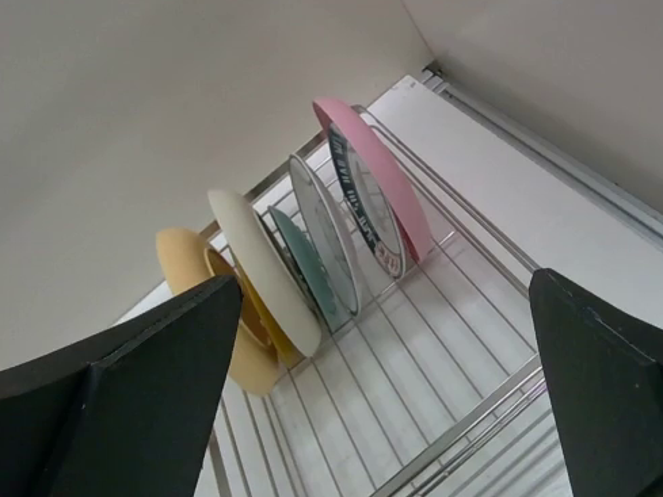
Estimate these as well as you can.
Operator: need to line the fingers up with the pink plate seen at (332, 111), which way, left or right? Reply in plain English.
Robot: Relative to the end effector, the pink plate seen at (332, 111) falls on the left.
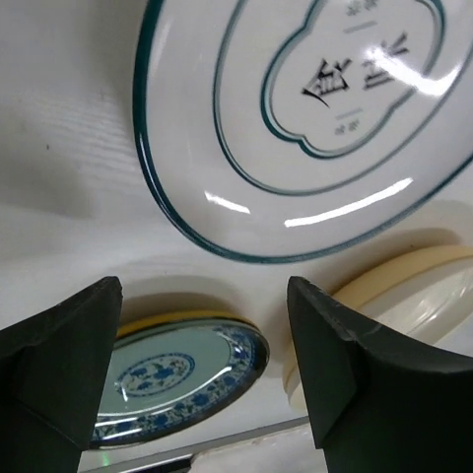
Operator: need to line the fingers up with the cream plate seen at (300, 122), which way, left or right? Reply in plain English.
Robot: Relative to the end effector, the cream plate seen at (300, 122) falls on the right.
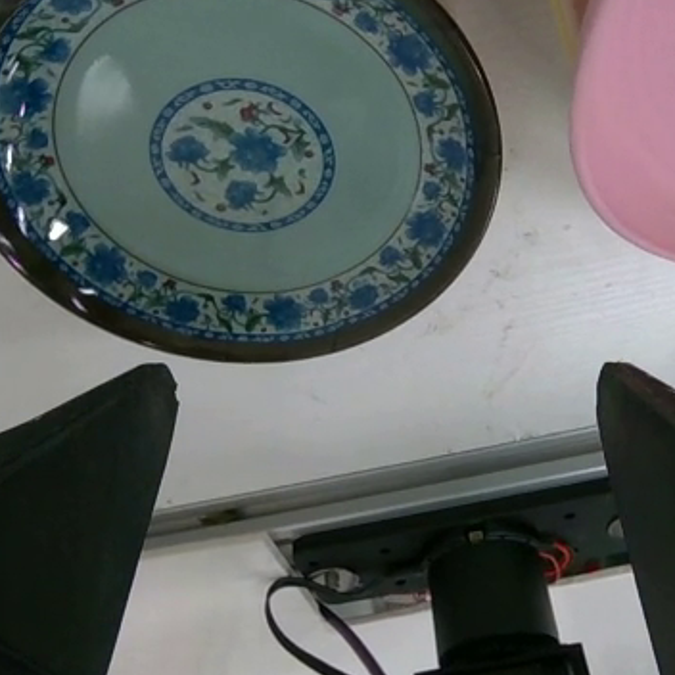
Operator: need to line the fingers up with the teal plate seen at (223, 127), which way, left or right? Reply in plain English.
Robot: Relative to the end effector, the teal plate seen at (223, 127) falls on the left.
